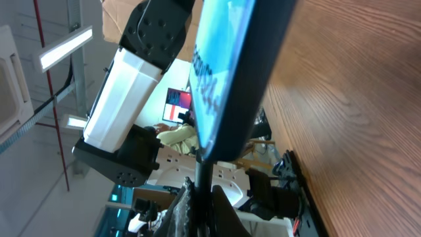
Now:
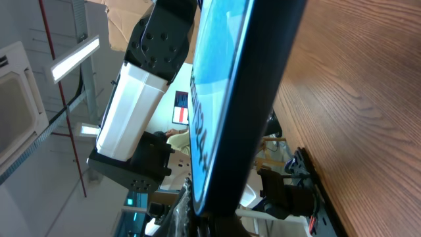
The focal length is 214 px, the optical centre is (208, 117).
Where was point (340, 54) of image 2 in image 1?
[333, 60]
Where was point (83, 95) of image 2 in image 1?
[72, 86]
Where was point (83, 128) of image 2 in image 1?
[71, 119]
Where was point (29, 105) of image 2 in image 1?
[14, 93]
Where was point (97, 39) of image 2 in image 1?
[90, 29]
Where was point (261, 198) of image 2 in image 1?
[248, 197]
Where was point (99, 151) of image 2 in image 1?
[85, 141]
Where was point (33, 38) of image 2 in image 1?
[22, 23]
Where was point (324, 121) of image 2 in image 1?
[313, 125]
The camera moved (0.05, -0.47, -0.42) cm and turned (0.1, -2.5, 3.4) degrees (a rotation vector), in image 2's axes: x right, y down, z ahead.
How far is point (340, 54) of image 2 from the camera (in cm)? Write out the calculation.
Same point in image 1: (333, 60)
Lens distortion: small
Corrected for the turn = (333, 60) rotated by (-0.1, 2.5, -3.4) degrees = (342, 51)
Disparity in y = 51 - 54 = -3 px, too small to triangulate
Estimated depth ≈ 49.7 cm
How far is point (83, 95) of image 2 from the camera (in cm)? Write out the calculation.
Same point in image 1: (72, 86)
Lens distortion: small
Corrected for the turn = (72, 86) rotated by (-0.1, 2.5, -3.4) degrees = (83, 95)
Disparity in x = 83 - 83 = 0 px, too small to triangulate
Estimated depth ≈ 379.6 cm
